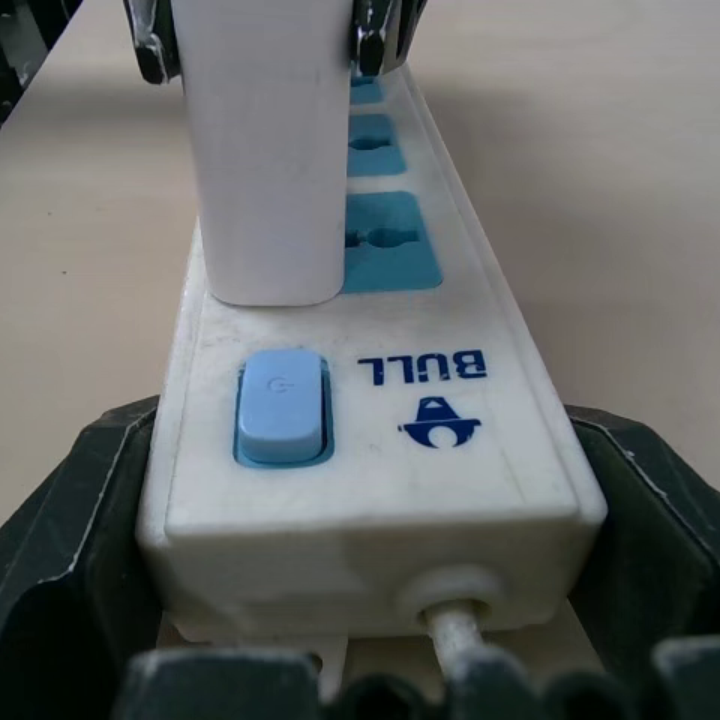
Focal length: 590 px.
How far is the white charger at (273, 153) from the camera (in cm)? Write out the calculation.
True size: about 2.1 cm
Endpoints: (194, 153), (345, 153)
Size in pixels = 345 - 194 = 151 px
Depth = focal length * true size / size in pixels = 590 * 2.1 / 151 = 8.2 cm
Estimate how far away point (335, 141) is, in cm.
7.9
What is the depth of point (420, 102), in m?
0.152
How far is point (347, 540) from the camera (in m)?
0.067
